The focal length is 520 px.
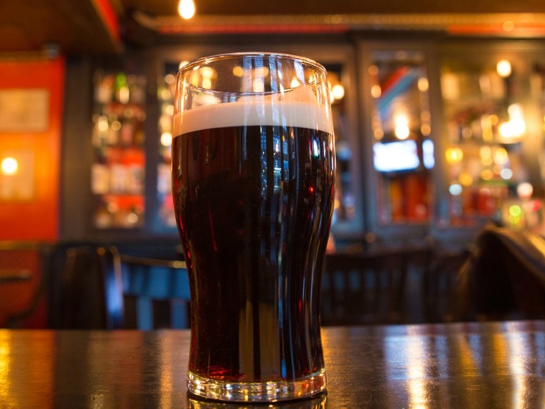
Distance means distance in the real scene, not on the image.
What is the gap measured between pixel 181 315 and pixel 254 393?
9.85 ft

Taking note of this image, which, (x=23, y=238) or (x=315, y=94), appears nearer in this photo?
(x=315, y=94)

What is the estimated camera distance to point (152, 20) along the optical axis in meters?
4.57

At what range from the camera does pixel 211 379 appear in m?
0.37

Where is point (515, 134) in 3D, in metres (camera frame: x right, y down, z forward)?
(2.20, -0.63, 4.69)

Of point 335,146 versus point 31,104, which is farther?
point 31,104

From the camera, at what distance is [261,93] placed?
43 centimetres

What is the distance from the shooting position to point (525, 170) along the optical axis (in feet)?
15.2

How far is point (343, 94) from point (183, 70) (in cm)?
432

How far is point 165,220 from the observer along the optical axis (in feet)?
14.2

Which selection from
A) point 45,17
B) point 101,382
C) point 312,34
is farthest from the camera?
point 312,34

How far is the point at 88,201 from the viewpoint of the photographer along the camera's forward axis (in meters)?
4.44

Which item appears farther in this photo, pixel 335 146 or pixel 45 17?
pixel 45 17

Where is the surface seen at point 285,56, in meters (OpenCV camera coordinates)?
(0.01, -0.13, 0.44)

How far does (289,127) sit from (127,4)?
4.49 meters

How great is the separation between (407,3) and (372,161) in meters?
1.40

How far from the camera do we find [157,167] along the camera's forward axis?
4.37m

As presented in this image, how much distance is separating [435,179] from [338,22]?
167 centimetres

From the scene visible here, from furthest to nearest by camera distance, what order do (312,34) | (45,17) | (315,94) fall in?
(312,34), (45,17), (315,94)

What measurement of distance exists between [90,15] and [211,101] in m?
3.82

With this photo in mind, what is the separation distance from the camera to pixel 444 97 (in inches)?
184

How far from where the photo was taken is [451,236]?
436cm

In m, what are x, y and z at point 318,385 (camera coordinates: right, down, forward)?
(0.03, 0.13, 0.37)
